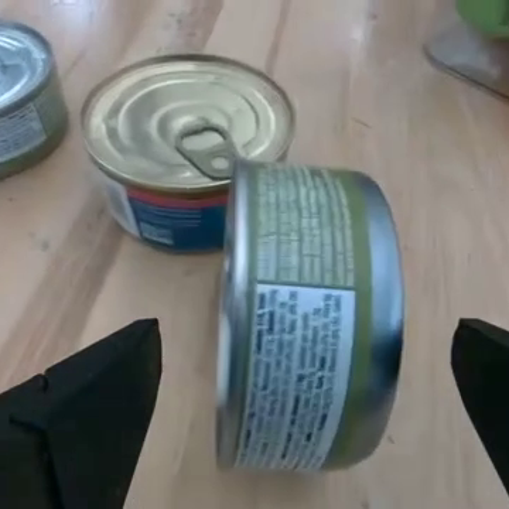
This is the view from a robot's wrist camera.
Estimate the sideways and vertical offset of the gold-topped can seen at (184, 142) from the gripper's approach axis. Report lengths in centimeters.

left 4.0 centimeters, then up 3.5 centimeters

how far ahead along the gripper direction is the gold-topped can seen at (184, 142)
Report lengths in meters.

around 0.085 meters

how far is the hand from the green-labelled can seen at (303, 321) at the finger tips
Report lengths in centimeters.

around 1.6 centimeters

